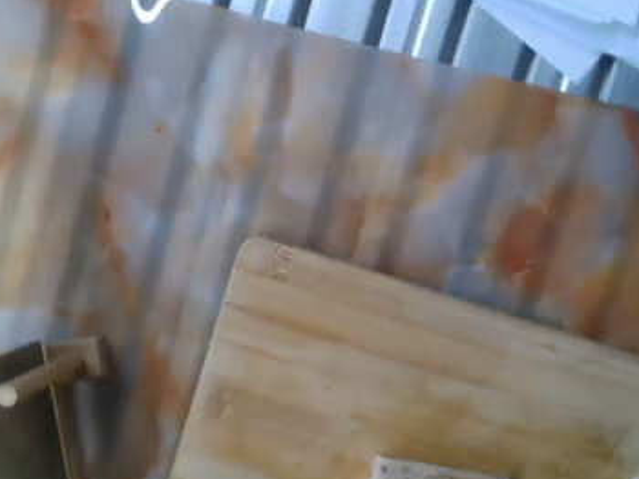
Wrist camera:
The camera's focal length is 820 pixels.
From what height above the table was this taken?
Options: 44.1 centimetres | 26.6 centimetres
44.1 centimetres
